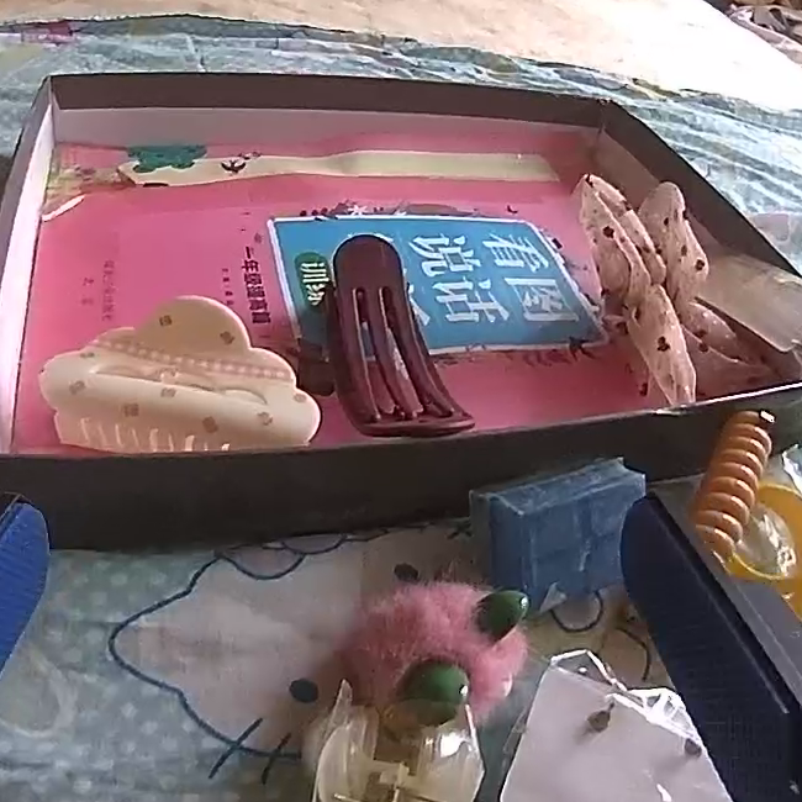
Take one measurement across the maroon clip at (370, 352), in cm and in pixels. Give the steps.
True size: about 3.2 cm
Edge pixels: (331, 370), (419, 330)
Apparent size = sqrt((419 - 331)^2 + (370 - 330)^2) = 97 px
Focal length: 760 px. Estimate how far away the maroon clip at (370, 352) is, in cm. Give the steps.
Depth = focal length * true size / apparent size = 760 * 3.2 / 97 = 25.1 cm
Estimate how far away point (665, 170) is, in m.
0.359
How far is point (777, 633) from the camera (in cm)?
7.1
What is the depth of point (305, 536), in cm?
19.3
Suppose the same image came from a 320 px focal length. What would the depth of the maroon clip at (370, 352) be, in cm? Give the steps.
Depth = focal length * true size / apparent size = 320 * 3.2 / 97 = 10.6 cm
